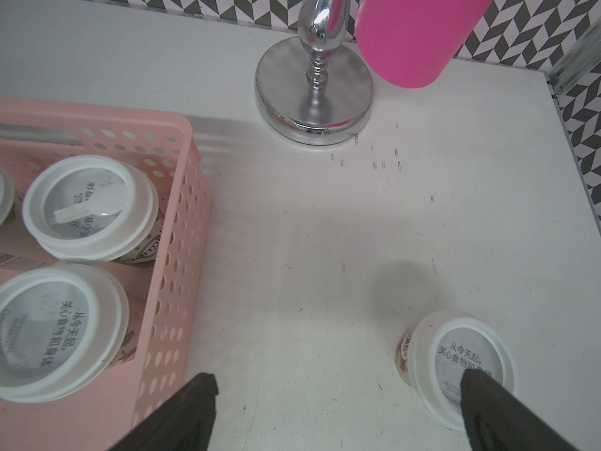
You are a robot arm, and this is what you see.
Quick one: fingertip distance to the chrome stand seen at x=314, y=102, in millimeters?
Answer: Estimated at 288 mm.
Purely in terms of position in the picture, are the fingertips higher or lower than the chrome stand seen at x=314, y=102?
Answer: In the picture, the fingertips appear lower than the chrome stand seen at x=314, y=102.
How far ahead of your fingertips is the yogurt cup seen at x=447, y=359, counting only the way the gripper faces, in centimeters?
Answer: Looks like 6.3 cm.
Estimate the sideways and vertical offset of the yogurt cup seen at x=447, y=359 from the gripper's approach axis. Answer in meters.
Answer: It's 0.085 m right and 0.067 m down.
